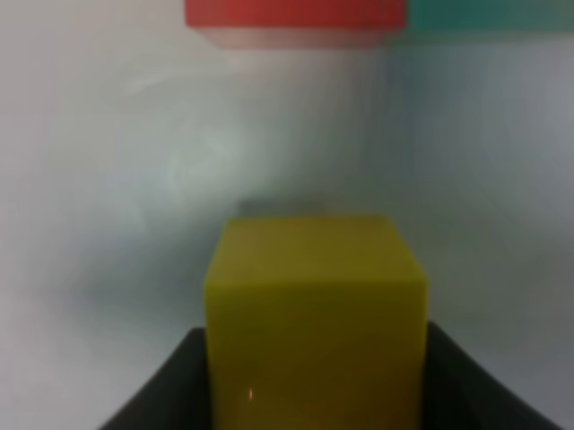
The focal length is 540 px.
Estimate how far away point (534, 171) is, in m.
0.140
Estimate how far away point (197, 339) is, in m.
0.113
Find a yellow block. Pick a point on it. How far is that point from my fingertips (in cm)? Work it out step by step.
Where the fingertips would meet: pixel (300, 351), depth ≈ 12.0 cm
Yellow block: pixel (316, 300), depth ≈ 9.6 cm
Ahead = object depth − fingertip depth = 9.6 − 12.0 = -2.4 cm
Right of the fingertips ≈ 0.2 cm
Down from the fingertips ≈ -1.5 cm
Straight-line distance = √(ahead² + right² + down²) = √((-2.4)² + 0.2² + (-1.5)²) = 2.8 cm
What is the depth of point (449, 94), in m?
0.139
